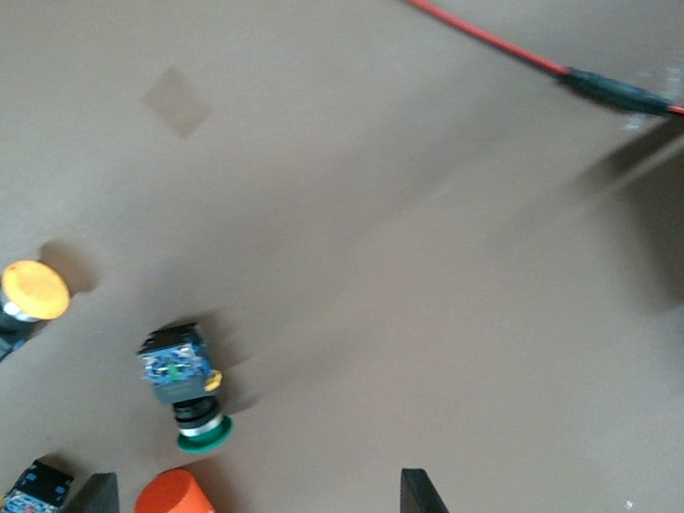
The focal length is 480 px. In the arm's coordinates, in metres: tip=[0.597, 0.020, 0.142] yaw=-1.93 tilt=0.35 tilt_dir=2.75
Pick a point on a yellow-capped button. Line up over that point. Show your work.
Yellow-capped button: at (4, 315)
Going straight down, the gripper lands at: (278, 299)
Gap right in the picture: about -0.155 m
Gap up in the picture: about 0.006 m (measured in the arm's xy plane; from this camera angle, the point appears below the landing spot)
Picture right, in the arm's axes = (cos(yaw), sin(yaw)) = (cos(-1.93), sin(-1.93)) = (-0.352, -0.936)
Picture up, in the arm's axes = (-sin(yaw), cos(yaw)) = (0.936, -0.352)
Move = gap right * picture right + gap up * picture up = -0.155 * (-0.352, -0.936) + 0.006 * (0.936, -0.352) = (0.060, 0.143) m
Goal = tip + move = (0.597, 0.020) + (0.060, 0.143) = (0.657, 0.163) m
Distance to move = sqrt(0.060^2 + 0.143^2) = 0.155 m
Lined up before the move (within 0.02 m)? 0.155 >= 0.02, so no
